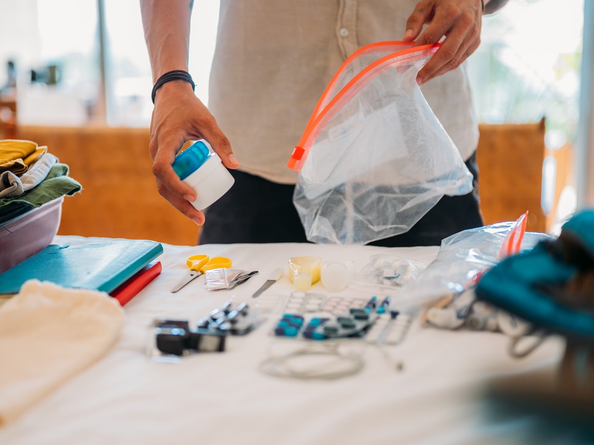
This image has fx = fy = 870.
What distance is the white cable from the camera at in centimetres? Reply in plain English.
I'd say 75.1cm.
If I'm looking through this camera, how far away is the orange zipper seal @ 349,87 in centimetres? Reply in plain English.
Roughly 99.2cm from the viewpoint.
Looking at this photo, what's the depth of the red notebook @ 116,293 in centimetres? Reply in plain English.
Maybe 91.4cm.
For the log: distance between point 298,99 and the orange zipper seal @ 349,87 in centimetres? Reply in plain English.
approx 25.2cm
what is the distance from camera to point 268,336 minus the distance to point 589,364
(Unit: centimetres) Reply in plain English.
Point 268,336 is farther by 12.5cm.
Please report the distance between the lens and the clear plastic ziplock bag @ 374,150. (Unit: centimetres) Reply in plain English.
Close to 107.0cm.
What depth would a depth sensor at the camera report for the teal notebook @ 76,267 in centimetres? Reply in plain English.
I'd estimate 92.9cm.
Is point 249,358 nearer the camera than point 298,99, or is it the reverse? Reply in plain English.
Going with point 249,358.
